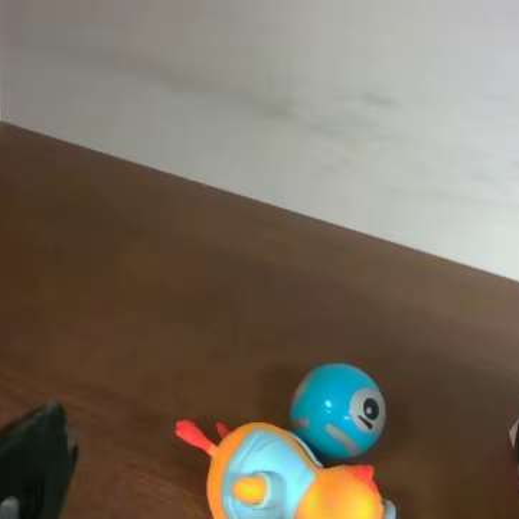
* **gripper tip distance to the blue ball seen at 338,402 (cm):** 18.4
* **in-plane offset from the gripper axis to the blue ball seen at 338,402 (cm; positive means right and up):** (2.2, -12.1)
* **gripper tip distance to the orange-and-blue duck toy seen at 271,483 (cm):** 14.5
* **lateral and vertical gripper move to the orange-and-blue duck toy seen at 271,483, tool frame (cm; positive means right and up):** (-1.3, -12.0)
